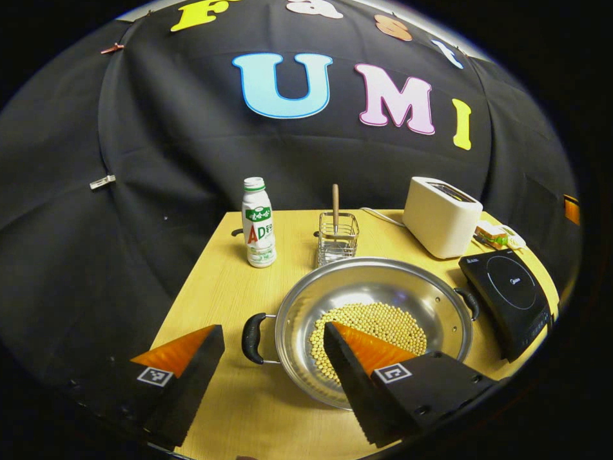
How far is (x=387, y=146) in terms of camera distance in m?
0.702

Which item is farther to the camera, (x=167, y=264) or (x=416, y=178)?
(x=167, y=264)

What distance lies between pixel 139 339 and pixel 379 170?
1.173m

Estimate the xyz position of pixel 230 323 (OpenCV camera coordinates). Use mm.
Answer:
(-113, 165, 277)

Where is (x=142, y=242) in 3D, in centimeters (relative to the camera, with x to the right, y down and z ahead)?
(-56.2, 4.9, 55.6)

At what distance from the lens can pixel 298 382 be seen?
0.149 metres

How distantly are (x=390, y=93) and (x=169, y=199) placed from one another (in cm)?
92.5

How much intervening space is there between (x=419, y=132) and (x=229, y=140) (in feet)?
2.397

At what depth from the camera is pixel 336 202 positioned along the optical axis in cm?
44.7

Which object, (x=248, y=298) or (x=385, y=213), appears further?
(x=385, y=213)

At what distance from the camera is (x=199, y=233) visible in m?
0.708

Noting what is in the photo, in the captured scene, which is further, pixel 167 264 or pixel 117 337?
pixel 167 264

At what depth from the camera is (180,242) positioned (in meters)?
0.678

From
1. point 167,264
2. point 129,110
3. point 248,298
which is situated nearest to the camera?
point 248,298

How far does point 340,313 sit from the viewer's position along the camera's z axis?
302 mm

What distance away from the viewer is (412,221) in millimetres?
565

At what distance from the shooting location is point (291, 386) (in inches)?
7.51

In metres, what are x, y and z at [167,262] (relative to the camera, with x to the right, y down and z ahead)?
(-0.514, 0.137, 0.645)

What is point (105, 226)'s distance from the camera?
41.1cm

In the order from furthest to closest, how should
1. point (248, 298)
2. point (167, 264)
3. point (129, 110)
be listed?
point (167, 264) > point (129, 110) > point (248, 298)

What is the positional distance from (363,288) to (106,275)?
698 mm

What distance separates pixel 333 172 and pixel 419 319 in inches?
24.12

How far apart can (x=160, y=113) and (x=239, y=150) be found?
1.059ft
